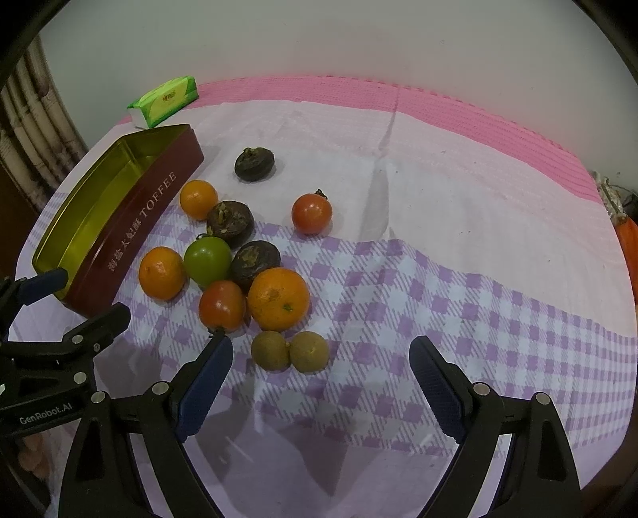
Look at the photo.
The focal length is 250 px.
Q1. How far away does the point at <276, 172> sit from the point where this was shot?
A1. 23.7 centimetres

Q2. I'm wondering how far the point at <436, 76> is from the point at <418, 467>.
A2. 56.2 centimetres

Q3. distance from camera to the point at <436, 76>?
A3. 31.8 centimetres

